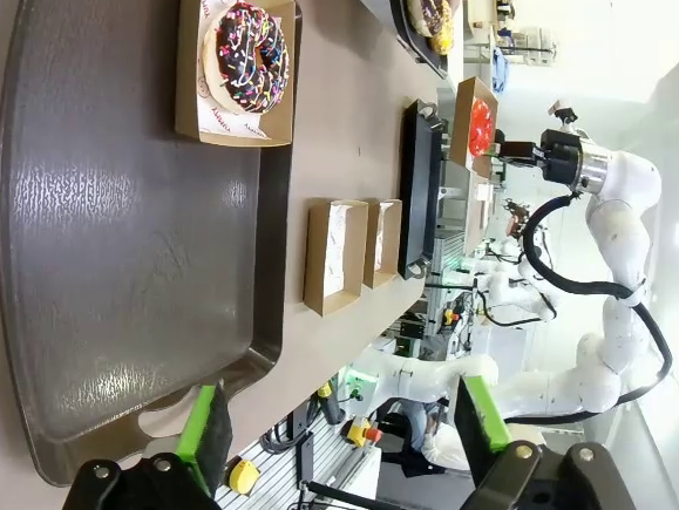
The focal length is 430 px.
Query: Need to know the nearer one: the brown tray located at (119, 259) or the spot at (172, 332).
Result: brown tray located at (119, 259)
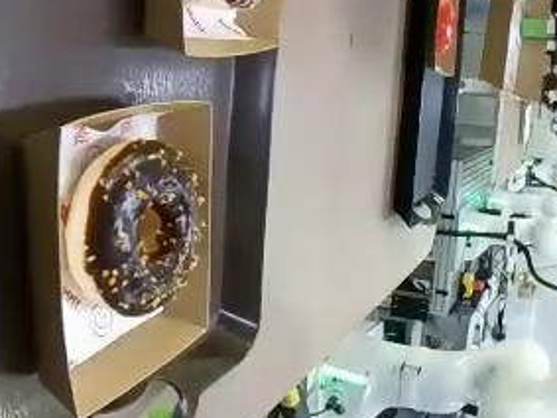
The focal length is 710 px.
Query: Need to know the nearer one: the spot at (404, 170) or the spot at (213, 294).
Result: spot at (213, 294)
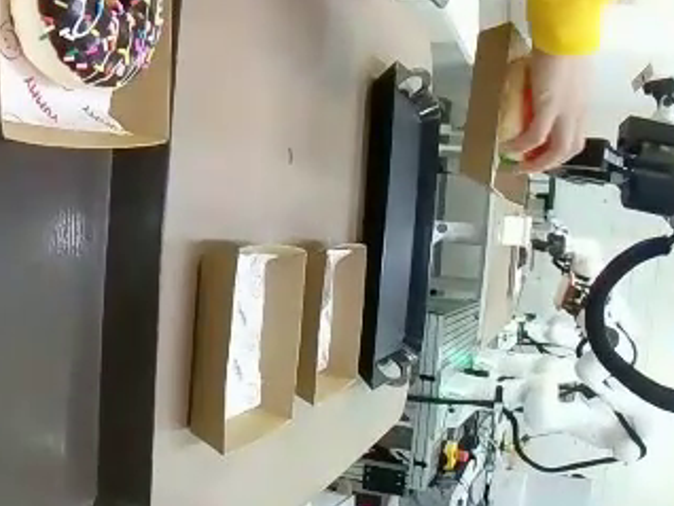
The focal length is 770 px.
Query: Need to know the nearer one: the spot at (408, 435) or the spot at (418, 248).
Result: spot at (418, 248)
